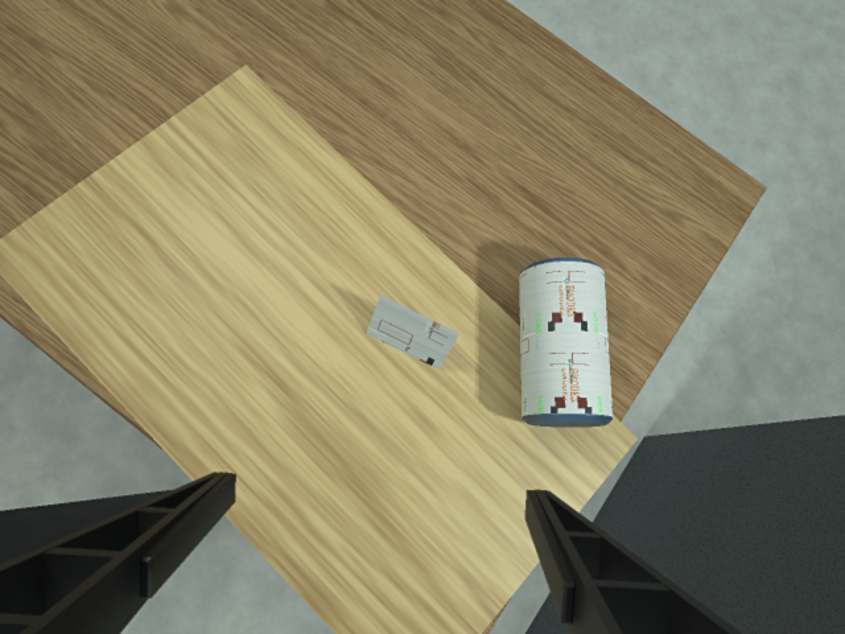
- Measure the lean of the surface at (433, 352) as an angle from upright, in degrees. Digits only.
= 24
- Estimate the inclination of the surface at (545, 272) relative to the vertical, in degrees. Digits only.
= 49
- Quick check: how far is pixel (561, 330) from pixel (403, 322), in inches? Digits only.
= 4.6
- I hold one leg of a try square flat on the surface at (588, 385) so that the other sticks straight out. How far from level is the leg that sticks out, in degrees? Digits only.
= 82
